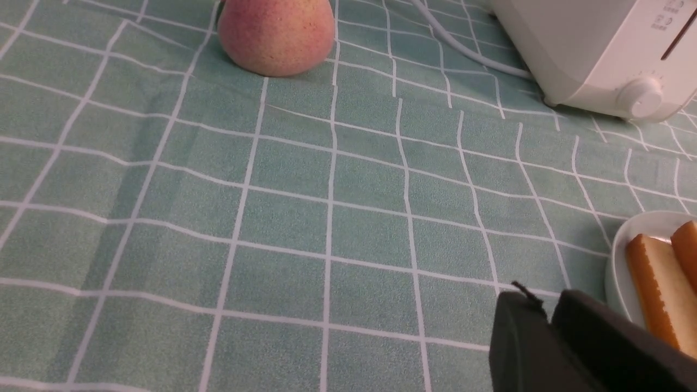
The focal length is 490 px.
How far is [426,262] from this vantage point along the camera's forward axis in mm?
275

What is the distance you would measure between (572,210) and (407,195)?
0.128 m

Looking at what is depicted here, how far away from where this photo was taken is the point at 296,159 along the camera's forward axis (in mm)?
294

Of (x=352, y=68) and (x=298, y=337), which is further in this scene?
(x=352, y=68)

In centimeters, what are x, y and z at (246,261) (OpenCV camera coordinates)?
(-4.9, 2.8, 23.2)

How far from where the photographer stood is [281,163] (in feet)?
0.940

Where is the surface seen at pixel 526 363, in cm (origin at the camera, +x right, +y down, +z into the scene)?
(3.1, 2.9, 8.7)

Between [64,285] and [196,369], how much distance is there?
6.2cm

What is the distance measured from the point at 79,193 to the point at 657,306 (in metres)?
0.300

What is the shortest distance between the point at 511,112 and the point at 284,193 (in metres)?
0.245

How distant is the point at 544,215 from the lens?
339 mm

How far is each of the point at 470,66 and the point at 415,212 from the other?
0.723ft

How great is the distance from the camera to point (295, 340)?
0.700 ft

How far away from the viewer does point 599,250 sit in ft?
1.061

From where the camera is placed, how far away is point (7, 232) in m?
0.198

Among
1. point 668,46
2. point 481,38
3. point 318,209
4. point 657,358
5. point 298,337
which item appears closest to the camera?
point 657,358

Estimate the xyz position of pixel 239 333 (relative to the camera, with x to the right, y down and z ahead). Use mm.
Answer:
(-47, 55, 206)

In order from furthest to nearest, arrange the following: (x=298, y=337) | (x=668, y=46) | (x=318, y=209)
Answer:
(x=668, y=46) > (x=318, y=209) > (x=298, y=337)

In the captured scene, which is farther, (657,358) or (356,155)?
(356,155)

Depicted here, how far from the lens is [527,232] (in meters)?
0.323

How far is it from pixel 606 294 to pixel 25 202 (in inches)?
11.94

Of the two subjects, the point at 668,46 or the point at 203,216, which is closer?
the point at 203,216

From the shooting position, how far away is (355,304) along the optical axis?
0.238m
